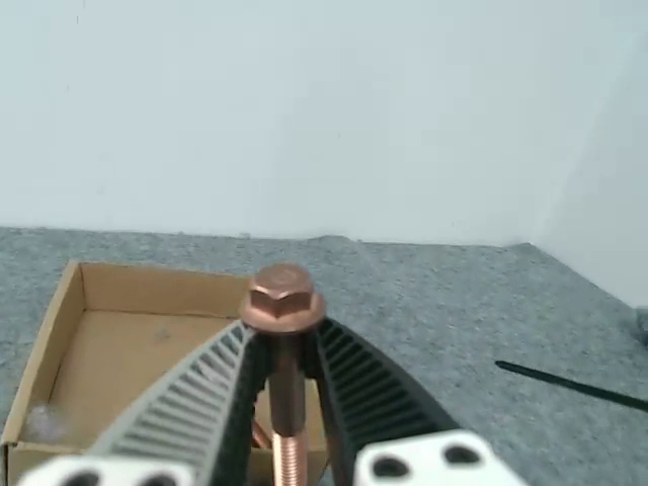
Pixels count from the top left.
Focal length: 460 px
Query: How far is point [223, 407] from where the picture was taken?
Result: ~84 mm
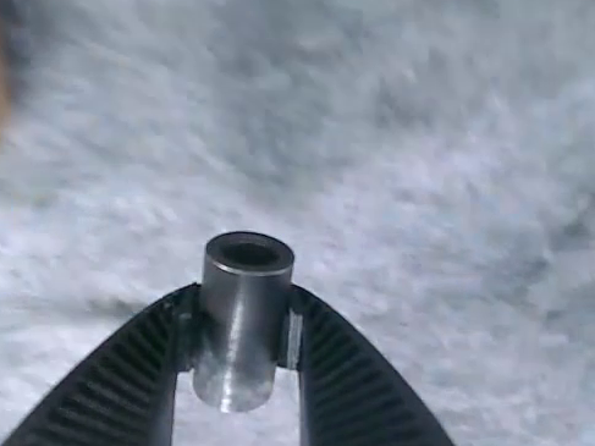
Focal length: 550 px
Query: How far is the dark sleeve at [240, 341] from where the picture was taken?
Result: ~112 mm
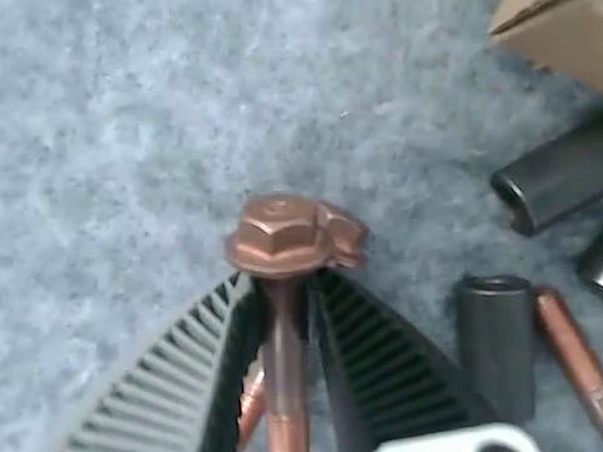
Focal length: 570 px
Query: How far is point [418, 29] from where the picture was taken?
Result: ~123 mm
